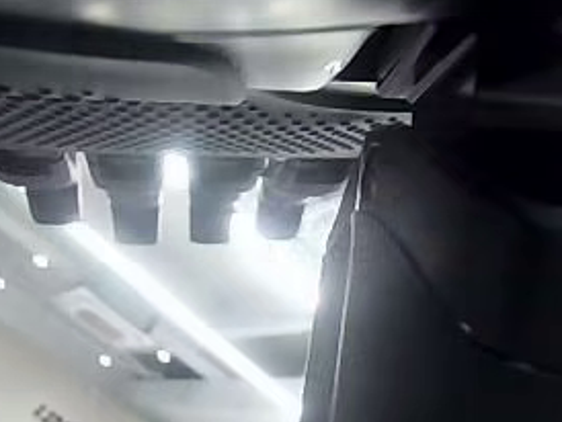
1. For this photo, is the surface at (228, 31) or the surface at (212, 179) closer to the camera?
surface at (228, 31)
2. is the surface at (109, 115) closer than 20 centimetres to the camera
yes
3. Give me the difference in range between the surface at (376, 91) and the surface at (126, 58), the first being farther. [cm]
3
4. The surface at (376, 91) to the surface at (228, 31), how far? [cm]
4
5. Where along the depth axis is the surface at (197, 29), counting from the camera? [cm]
5
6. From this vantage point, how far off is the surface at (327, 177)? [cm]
14
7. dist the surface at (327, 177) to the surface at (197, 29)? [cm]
9
